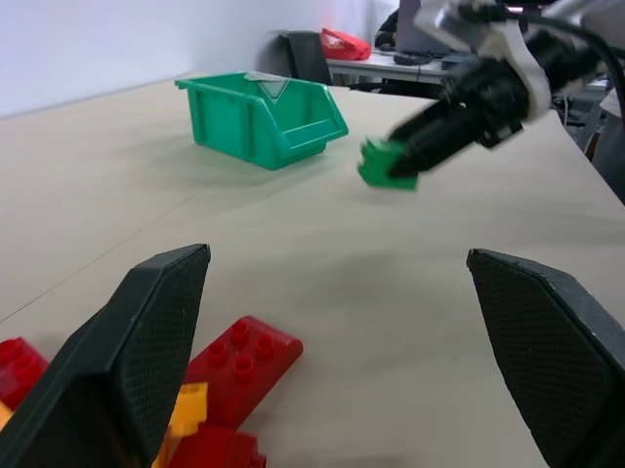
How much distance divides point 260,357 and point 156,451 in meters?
0.120

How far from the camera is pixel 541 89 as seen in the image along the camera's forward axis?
0.774 feet

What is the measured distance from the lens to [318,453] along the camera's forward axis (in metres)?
0.165

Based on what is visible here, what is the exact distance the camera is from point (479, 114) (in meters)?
0.254

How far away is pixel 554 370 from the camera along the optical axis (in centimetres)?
6.7

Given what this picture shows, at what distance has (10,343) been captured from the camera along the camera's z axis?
0.184 meters

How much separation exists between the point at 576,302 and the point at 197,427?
13.9cm

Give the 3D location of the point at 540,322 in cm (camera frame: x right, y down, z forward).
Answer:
(4.3, 1.6, 7.2)

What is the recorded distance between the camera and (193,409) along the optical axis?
15.0cm

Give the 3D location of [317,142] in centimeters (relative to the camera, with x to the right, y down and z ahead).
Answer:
(0.6, -10.7, 44.7)

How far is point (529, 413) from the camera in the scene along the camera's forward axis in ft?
0.244

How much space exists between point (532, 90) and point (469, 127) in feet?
0.137

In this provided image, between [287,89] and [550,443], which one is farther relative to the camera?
[287,89]

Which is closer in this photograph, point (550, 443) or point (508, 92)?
point (550, 443)

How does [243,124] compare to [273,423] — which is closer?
[273,423]

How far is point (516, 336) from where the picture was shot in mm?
79

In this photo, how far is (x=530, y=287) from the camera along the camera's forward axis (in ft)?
0.246

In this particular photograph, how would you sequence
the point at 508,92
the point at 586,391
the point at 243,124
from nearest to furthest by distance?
the point at 586,391, the point at 508,92, the point at 243,124

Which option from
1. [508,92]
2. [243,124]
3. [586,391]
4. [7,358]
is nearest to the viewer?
[586,391]

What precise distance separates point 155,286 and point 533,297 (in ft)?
0.235

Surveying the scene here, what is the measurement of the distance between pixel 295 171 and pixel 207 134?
12.7 cm

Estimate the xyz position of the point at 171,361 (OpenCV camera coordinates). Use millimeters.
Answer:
(-27, 25, 74)

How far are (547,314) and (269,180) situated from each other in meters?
0.367
